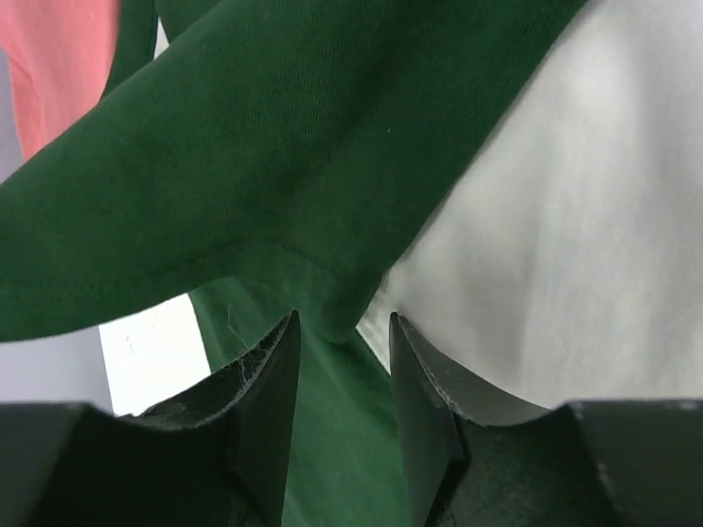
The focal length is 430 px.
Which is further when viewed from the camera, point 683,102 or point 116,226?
point 116,226

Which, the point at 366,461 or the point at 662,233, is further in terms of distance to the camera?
the point at 366,461

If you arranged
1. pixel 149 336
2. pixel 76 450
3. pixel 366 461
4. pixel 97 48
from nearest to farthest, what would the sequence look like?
pixel 76 450 < pixel 366 461 < pixel 97 48 < pixel 149 336

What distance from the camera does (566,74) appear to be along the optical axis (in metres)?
0.103

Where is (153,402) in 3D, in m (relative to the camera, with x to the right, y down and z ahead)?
(-0.173, 0.122, 0.376)

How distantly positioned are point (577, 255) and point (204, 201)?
4.45 inches

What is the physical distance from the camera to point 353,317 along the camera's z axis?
16.3 centimetres

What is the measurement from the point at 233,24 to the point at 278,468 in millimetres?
120

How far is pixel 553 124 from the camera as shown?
0.107 meters

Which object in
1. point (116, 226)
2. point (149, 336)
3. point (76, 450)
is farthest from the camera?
point (149, 336)

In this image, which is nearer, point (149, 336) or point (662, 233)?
point (662, 233)

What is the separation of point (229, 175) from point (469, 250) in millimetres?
80

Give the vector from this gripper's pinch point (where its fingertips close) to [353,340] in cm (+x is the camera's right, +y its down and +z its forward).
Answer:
(0.3, 1.0, 2.2)

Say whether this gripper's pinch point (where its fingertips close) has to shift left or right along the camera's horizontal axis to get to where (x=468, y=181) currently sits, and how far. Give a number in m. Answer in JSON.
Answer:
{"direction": "right", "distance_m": 0.037}

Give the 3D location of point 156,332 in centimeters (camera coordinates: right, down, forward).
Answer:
(-15.2, 5.3, 33.7)

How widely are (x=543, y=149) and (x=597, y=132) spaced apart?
1.3 cm

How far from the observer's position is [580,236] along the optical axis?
0.108 meters

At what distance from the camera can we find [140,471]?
0.143 ft

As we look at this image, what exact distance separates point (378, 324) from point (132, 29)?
201 mm

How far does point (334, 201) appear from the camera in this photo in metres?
0.144

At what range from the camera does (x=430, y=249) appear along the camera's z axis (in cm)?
14.1

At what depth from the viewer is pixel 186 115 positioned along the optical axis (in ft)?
0.430

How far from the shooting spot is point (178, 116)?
131mm

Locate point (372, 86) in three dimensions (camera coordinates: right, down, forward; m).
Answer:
(0.007, -0.052, 0.124)

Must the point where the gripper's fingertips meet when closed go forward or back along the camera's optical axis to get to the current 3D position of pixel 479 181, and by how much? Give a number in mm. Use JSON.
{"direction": "back", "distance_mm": 25}

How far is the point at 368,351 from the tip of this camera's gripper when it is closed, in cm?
1.9

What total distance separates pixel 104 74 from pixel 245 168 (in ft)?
0.554
